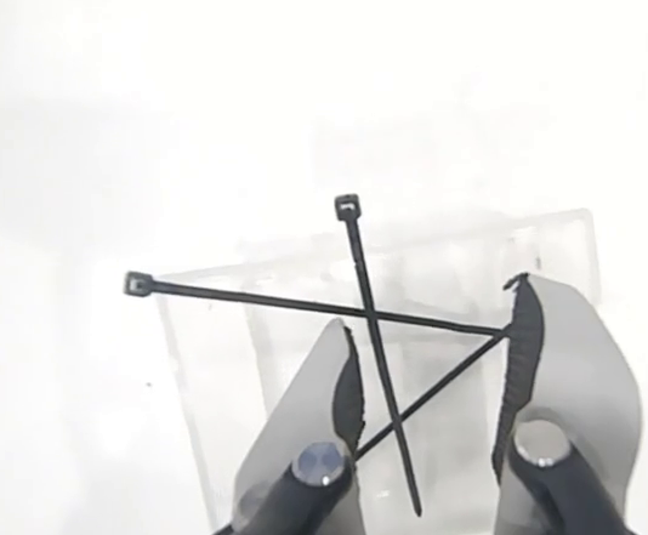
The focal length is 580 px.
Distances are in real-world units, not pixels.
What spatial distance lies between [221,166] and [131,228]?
1.21 inches

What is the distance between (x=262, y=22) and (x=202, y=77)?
22 millimetres

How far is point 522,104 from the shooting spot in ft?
0.48

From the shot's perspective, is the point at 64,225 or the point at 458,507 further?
the point at 64,225

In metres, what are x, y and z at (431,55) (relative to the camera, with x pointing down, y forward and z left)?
(-0.056, 0.150, -0.031)

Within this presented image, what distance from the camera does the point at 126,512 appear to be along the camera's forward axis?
0.553 ft

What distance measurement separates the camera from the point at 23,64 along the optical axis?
0.566 feet

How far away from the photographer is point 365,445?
0.15m

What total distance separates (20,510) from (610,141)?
0.20 m

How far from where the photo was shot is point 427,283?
150 millimetres

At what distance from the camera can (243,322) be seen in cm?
16.1

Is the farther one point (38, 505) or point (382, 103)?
point (38, 505)

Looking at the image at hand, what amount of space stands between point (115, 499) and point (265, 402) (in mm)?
55

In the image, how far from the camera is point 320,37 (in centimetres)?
15.6

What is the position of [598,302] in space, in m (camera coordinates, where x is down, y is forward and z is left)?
(0.010, 0.140, -0.078)

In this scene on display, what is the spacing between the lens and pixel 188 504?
6.48 inches

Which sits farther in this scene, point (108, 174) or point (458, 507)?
point (108, 174)
